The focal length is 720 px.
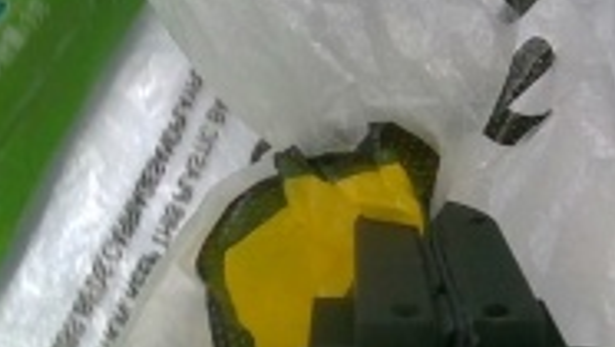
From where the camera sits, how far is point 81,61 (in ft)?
0.43

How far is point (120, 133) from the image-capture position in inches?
5.20

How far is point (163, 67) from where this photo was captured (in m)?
0.14

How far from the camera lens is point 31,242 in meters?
0.12

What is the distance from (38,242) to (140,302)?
2.8 cm

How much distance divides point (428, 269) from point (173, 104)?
6.8 cm

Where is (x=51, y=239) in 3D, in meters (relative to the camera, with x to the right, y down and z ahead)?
(-0.043, 0.011, 0.122)

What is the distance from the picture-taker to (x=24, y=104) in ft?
0.40

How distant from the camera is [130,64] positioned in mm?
138

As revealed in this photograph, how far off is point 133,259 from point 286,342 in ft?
0.13

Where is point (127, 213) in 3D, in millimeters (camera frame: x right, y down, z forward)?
(-31, 7, 126)

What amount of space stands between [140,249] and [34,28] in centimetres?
4.1

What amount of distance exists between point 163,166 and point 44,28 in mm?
30

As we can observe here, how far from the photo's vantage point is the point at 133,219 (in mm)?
126

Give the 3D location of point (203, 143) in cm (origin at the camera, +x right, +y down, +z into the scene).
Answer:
(-1.9, -0.5, 13.4)

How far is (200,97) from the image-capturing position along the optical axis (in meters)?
0.14

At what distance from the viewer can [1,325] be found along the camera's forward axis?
11.5 cm
